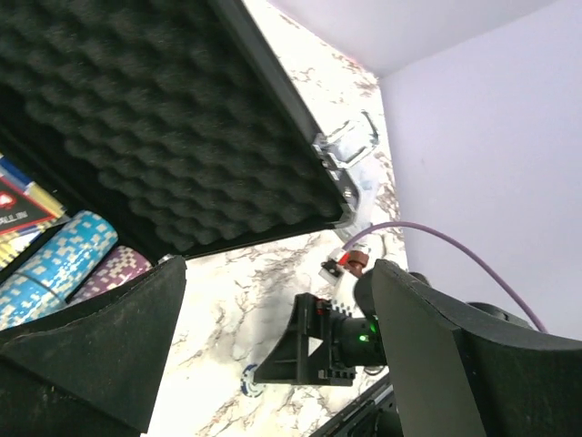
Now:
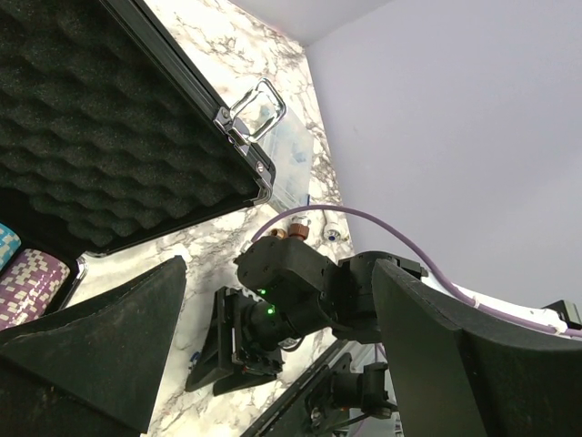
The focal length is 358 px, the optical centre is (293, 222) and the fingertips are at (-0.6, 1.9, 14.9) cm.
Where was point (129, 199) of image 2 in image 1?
[216, 210]
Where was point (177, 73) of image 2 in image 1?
[286, 100]
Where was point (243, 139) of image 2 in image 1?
[336, 165]
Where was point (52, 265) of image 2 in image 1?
[139, 263]
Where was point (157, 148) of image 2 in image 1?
[251, 166]
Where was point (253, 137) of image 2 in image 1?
[345, 163]
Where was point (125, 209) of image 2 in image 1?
[210, 219]
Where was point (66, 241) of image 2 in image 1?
[153, 243]
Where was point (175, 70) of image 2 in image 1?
[284, 98]
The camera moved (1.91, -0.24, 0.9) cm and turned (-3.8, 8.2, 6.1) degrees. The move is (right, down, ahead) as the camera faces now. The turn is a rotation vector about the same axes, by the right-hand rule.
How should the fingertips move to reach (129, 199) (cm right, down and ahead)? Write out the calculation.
In image 1: (216, 210)
Lens distortion: small
Corrected for the turn = (216, 210) rotated by (3.8, -8.2, -6.1) degrees = (158, 197)
Disparity in x = 158 − 129 = 29 px
Pixels from centre = 158 − 293 = -135 px
Depth = (focal length × move right − pixels from centre × move ahead) ÷ disparity = (358 × 1.91 − (-135) × 0.9) ÷ 29 = (683.78 − (-121.5)) ÷ 29 = 805.28 ÷ 29 = 27.8 cm
Right of the camera = (x − centre x) × depth ÷ focal length = (129 − 293) × 27.8 ÷ 358 = -12.7 cm
Down from the camera = (y − centre y) × depth ÷ focal length = (199 − 222) × 27.8 ÷ 358 = -1.8 cm
From the fingertips = (right, down, depth) − fingertips = (-12.7, -1.8, 27.8) − (-0.6, 1.9, 14.9) = (-12.1, -3.7, 12.9) cm
Between the fingers? no
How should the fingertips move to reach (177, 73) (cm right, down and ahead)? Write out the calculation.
In image 1: (286, 100)
Lens distortion: small
Corrected for the turn = (286, 100) rotated by (3.8, -8.2, -6.1) degrees = (219, 75)
Disparity in x = 219 − 177 = 42 px
Pixels from centre = 219 − 293 = -74 px
Depth = (focal length × move right − pixels from centre × move ahead) ÷ disparity = (358 × 1.91 − (-74) × 0.9) ÷ 42 = (683.78 − (-66.6)) ÷ 42 = 750.38 ÷ 42 = 17.9 cm
Right of the camera ≈ -5.9 cm
Down from the camera ≈ -7.6 cm
From the fingertips = (right, down, depth) − fingertips = (-5.9, -7.6, 17.9) − (-0.6, 1.9, 14.9) = (-5.3, -9.5, 3.0) cm
Between the fingers? no
